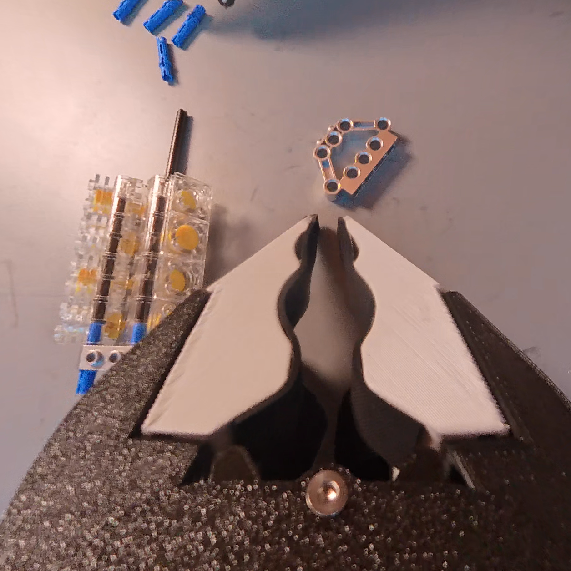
(1) I'm trying to figure out if point (63, 93) or point (364, 92) is closer to the camera. Which?
Solution: Point (364, 92).
(2) Checking: how far is point (378, 63) from my camera right now?
Solution: Approximately 0.162 metres.
(3) Is point (19, 255) more than 0.4 metres from where the picture was taken? (yes/no)
Solution: No.
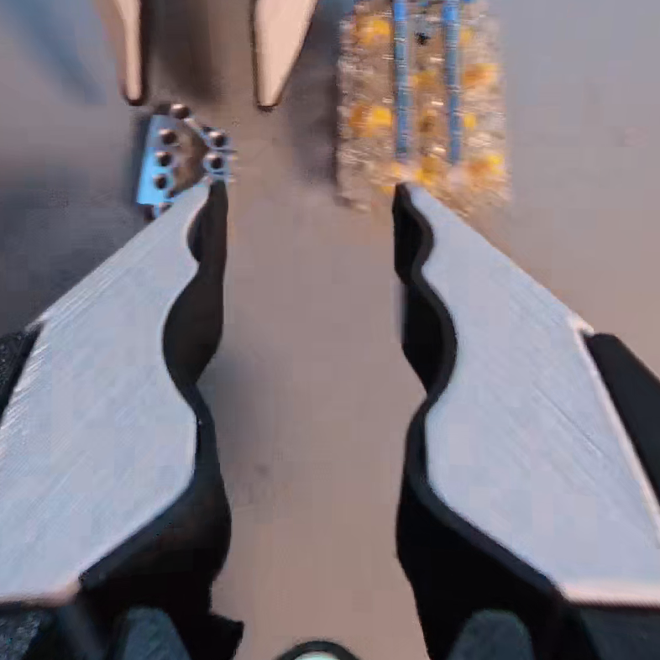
(4) I'm trying to figure out if point (142, 589) or point (356, 542) is closer to the camera. Which?
Solution: Point (142, 589).
(5) Checking: how far is point (329, 382) from my camera right now?
Solution: Approximately 0.196 metres.
(6) Is point (422, 225) more than 0.08 metres from where the picture was taken? (yes/no)
Solution: Yes.
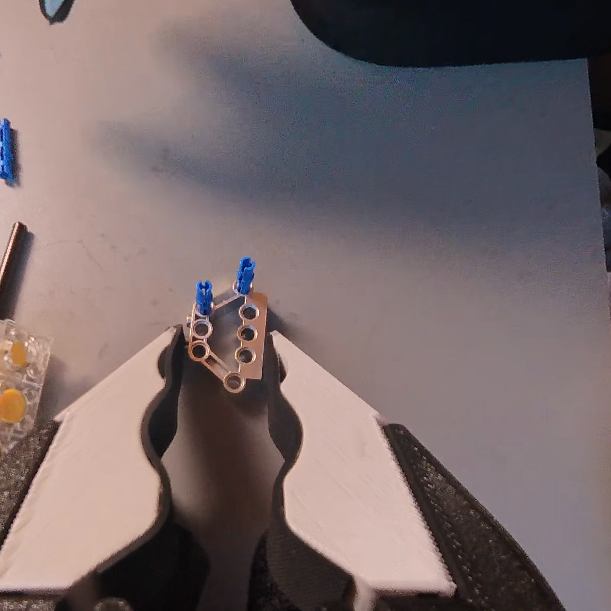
(7) I'm trying to figure out if point (130, 582) or point (36, 149) is closer to the camera. Which?
Solution: Point (130, 582).
(8) Checking: how far is point (89, 163) from my camera right now?
Solution: Approximately 0.166 metres.
(9) Is point (160, 527) more than 0.1 metres from where the picture was taken? (yes/no)
Solution: No.
